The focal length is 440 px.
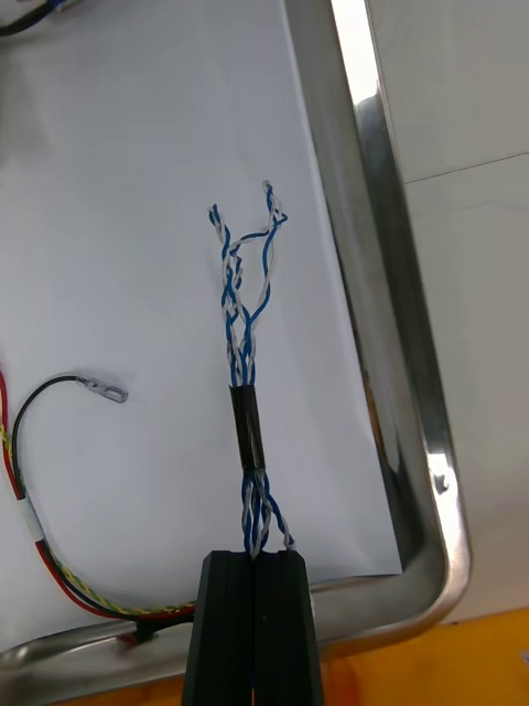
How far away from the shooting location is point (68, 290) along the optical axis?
17.9 cm

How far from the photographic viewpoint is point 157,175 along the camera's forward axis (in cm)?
16.8

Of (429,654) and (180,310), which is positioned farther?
(429,654)

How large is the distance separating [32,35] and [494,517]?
0.929 feet

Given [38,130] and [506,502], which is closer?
[38,130]

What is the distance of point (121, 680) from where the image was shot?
197mm

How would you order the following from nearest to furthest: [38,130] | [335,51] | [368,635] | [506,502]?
[335,51] < [38,130] < [368,635] < [506,502]

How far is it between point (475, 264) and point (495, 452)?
0.292ft

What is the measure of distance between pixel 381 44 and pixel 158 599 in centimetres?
26.2

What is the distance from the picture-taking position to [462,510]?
0.172 meters

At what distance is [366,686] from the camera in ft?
0.679

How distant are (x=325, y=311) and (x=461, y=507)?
0.314 ft

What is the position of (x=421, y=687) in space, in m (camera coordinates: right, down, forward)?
(0.076, 0.153, 0.196)

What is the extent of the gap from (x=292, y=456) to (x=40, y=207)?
148 mm

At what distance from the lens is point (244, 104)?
0.533 ft

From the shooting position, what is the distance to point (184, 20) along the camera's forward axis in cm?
15.5

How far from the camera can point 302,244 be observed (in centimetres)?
17.6

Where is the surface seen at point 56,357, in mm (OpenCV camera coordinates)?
(-85, 2, 185)

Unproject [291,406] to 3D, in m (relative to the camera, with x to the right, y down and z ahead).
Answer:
(0.016, 0.024, 0.192)

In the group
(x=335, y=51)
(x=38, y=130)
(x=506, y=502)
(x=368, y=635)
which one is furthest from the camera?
(x=506, y=502)

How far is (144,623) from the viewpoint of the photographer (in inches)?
8.41

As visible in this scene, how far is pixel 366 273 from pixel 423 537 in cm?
12.0

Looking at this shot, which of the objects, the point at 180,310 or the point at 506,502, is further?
the point at 506,502
